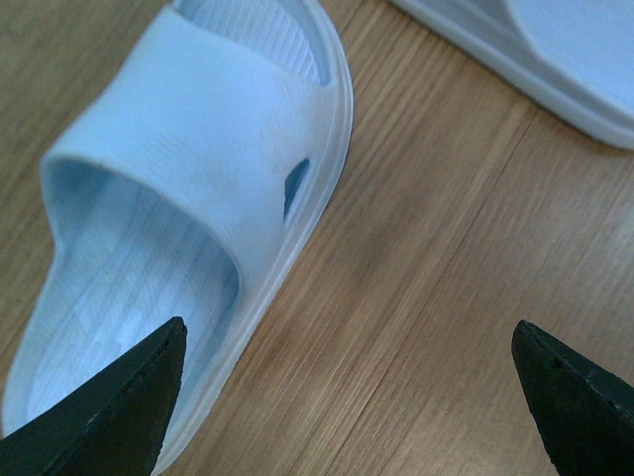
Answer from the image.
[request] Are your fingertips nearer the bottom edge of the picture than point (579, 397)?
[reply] No.
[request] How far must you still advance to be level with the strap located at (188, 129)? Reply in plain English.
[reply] The strap located at (188, 129) is 5.2 centimetres ahead.
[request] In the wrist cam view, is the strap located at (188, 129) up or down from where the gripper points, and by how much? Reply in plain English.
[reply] Moving 3.8 centimetres up aligns it.
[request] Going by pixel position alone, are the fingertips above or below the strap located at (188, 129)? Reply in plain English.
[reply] In the photo, the fingertips are below the strap located at (188, 129).
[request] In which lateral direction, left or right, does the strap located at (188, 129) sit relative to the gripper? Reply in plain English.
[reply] My answer: left.
